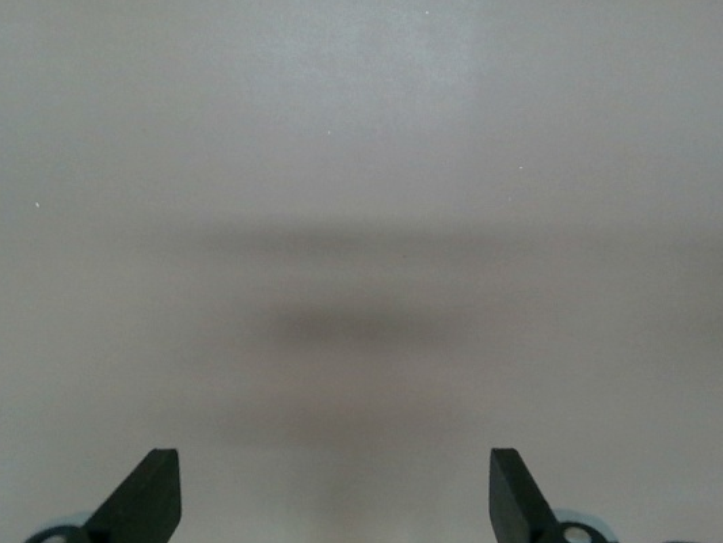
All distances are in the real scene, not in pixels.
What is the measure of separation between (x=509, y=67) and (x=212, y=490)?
1.866 ft

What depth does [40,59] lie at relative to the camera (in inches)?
19.22

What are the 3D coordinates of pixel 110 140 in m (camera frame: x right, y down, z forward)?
(-0.244, -0.128, 0.510)

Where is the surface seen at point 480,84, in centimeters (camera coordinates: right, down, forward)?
(11.3, -17.6, 49.0)

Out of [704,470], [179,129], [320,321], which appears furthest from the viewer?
[704,470]

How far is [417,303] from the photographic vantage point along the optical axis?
559 millimetres

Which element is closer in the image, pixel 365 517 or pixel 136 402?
pixel 136 402

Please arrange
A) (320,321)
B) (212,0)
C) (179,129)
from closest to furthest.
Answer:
(212,0) → (179,129) → (320,321)

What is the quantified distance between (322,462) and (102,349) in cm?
27.6

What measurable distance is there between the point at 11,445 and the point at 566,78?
0.72 metres

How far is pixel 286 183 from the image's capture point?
20.53 inches

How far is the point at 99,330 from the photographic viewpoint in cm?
57.0

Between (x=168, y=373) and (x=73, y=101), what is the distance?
0.969ft

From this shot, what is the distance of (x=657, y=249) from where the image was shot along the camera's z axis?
536 millimetres

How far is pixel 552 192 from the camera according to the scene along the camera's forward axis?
0.52 m

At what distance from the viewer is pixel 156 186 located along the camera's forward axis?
52.3 centimetres

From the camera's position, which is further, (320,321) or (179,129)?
(320,321)

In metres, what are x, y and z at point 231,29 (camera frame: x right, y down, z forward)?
(-0.120, -0.223, 0.478)

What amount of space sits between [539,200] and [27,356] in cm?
57.1

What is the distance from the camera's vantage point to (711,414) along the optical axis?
1.945 feet

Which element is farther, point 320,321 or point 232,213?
point 320,321

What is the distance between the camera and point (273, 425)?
60.3 centimetres

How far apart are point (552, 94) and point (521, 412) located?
34.3 centimetres
